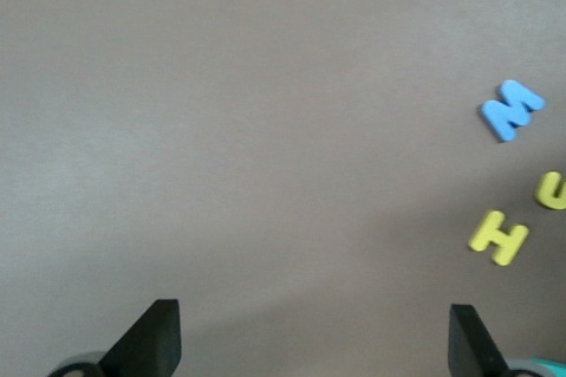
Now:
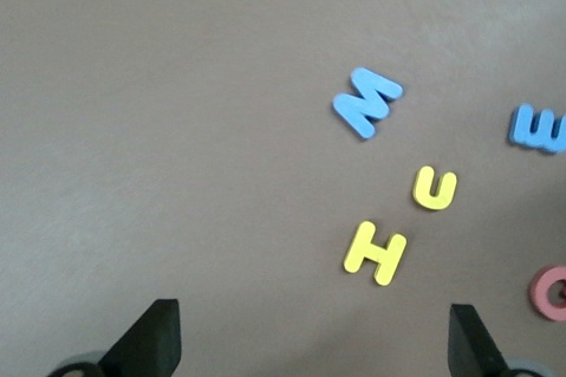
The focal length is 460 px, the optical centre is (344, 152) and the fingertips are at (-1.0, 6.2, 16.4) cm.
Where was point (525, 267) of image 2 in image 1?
out of view
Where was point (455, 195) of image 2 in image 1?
out of view
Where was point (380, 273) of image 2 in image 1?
[501, 255]
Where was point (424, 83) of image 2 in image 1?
[563, 99]
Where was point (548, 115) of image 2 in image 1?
out of view
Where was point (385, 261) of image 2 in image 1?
[507, 246]
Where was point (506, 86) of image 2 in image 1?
out of view
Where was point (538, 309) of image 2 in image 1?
out of view
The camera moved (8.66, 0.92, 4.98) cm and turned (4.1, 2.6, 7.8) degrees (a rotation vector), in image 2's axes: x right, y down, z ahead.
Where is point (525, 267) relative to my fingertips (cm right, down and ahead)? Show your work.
Same point in image 1: out of view, so can't triangulate
Estimated depth: about 28.5 cm
Right of the camera = (x - centre x) * depth / focal length = (525 - 344) * 28.5 / 460 = 11.2 cm
Down from the camera = (y - centre y) * depth / focal length = (267 - 152) * 28.5 / 460 = 7.1 cm
From the fingertips = (right, down, depth) - fingertips = (11.2, 7.1, 28.5) - (-1.0, 6.2, 16.4) = (12.2, 0.9, 12.1) cm
Would closing now pinch that exact spot? no
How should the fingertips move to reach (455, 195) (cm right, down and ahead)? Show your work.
Same point in image 1: out of view, so can't triangulate
Estimated depth: about 28.6 cm
Right of the camera = (x - centre x) * depth / focal length = (455 - 344) * 28.6 / 460 = 6.9 cm
Down from the camera = (y - centre y) * depth / focal length = (195 - 152) * 28.6 / 460 = 2.7 cm
From the fingertips = (right, down, depth) - fingertips = (6.9, 2.7, 28.6) - (-1.0, 6.2, 16.4) = (7.9, -3.5, 12.2) cm
Would closing now pinch that exact spot? no
